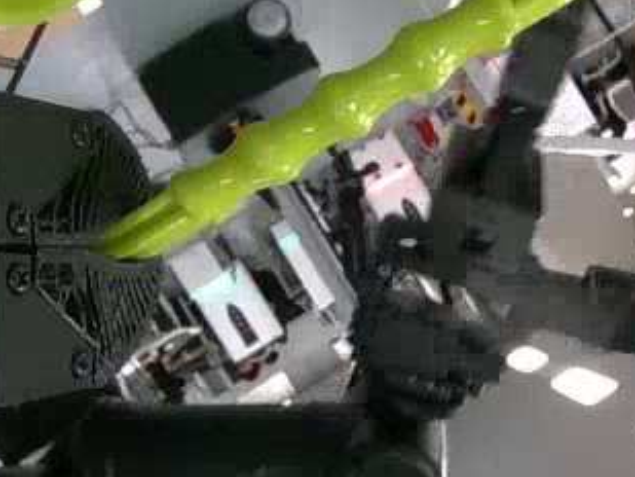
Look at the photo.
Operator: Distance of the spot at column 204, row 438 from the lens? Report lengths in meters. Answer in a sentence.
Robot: The range from the camera to the spot at column 204, row 438 is 0.520 meters.
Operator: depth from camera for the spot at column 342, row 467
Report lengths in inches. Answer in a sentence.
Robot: The range from the camera to the spot at column 342, row 467 is 19.4 inches.
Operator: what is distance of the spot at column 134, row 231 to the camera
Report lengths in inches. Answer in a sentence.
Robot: Along the camera's viewing axis, the spot at column 134, row 231 is 8.0 inches out.
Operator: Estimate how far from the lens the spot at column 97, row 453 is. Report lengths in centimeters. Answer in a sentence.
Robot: The spot at column 97, row 453 is at a depth of 52.6 centimeters.
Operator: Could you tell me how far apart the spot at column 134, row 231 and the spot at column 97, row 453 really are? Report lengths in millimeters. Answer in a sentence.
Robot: The 3D distance between the spot at column 134, row 231 and the spot at column 97, row 453 comes to 363 millimeters.
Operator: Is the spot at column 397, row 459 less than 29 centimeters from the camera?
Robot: no
